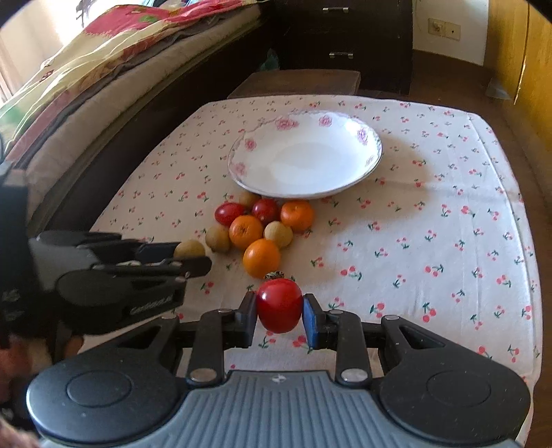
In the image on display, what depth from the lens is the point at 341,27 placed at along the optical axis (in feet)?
2.23

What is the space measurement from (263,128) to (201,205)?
0.462ft

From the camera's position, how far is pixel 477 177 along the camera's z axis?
0.25 metres

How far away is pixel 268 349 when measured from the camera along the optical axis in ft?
0.65

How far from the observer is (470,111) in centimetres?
73.6

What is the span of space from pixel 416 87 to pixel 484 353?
3.705 ft

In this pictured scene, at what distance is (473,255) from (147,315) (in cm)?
28.1

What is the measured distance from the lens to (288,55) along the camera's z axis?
839mm

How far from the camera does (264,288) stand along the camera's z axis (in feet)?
0.46

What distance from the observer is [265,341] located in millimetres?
202

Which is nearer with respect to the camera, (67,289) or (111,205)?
(67,289)

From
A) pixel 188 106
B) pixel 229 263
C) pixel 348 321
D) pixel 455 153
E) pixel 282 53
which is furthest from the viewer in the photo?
pixel 282 53

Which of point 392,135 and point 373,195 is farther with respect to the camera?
point 392,135

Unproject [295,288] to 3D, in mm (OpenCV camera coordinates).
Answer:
(9, 28, 141)

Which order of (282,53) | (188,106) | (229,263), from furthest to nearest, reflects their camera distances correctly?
(282,53) → (188,106) → (229,263)

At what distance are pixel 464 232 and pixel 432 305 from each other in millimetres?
92

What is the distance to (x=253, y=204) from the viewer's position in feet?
0.89

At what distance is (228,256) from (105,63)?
45.0cm

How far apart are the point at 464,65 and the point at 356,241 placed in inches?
53.80

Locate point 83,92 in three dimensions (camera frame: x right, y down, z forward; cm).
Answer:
(-34.8, -26.2, 29.9)

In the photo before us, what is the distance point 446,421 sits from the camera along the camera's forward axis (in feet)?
0.11

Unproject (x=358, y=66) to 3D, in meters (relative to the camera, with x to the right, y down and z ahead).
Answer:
(0.312, -0.672, 0.799)

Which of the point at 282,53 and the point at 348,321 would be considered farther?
the point at 282,53
